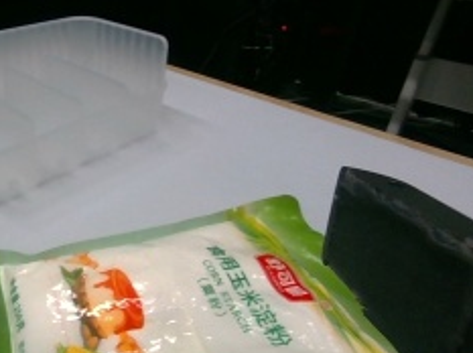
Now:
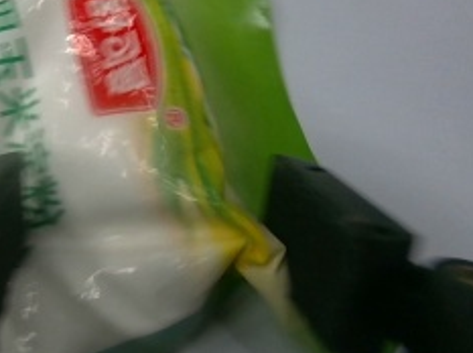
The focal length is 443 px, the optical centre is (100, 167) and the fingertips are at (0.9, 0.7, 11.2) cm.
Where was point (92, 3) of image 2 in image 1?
[266, 260]
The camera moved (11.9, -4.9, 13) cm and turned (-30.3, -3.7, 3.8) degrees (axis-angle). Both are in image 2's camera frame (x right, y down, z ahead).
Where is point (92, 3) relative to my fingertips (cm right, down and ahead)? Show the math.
Same point in image 1: (266, 260)
Lens distortion: small
Corrected for the turn = (266, 260) rotated by (30.3, 3.7, -3.8) degrees = (305, 5)
Disparity in x = 305 - 92 = 213 px
Pixels from centre = 305 - 100 = 205 px
Depth = (focal length * move right - pixels from centre * move ahead) / disparity = (443 * 11.9 - 205 * 13) / 213 = (5271.7 - 2665) / 213 = 2606.7 / 213 = 12.2 cm
Right of the camera = (x - centre x) * depth / focal length = (92 - 100) * 12.2 / 443 = -0.2 cm
Down from the camera = (y - centre y) * depth / focal length = (3 - 167) * 12.2 / 443 = -4.5 cm
From the fingertips = (right, down, depth) - fingertips = (-0.2, -4.5, 12.2) - (0.9, 0.7, 11.2) = (-1.1, -5.2, 1.0) cm
Between the fingers? no
